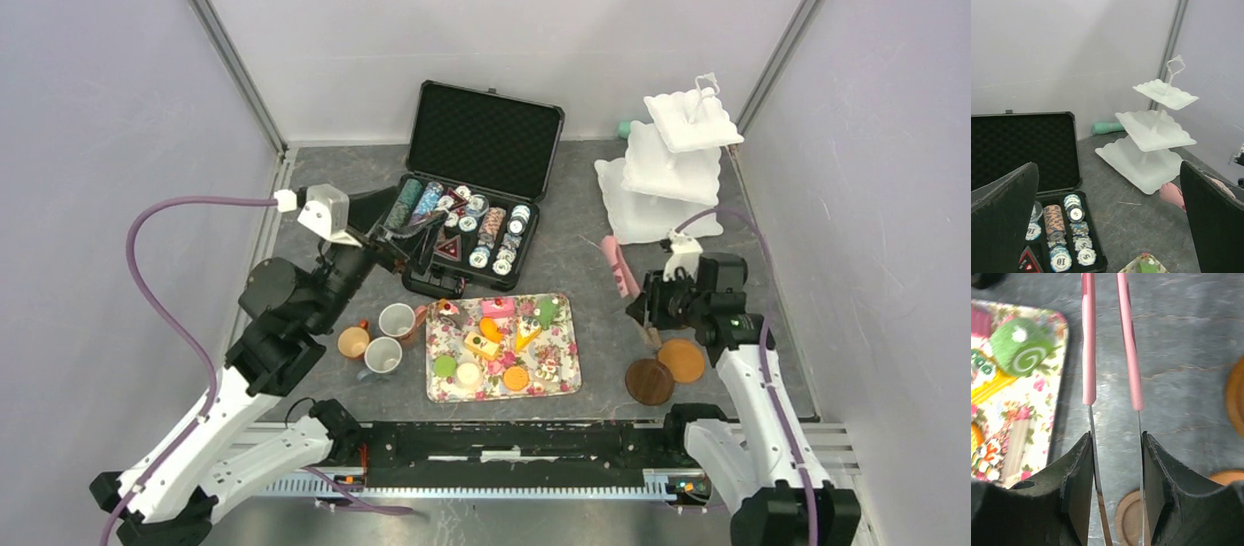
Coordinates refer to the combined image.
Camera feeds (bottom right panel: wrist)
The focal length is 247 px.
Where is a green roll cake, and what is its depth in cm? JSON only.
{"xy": [1020, 347], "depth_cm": 23.8}
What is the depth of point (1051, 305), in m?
0.276
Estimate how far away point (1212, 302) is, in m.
0.227
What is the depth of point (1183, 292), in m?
0.233
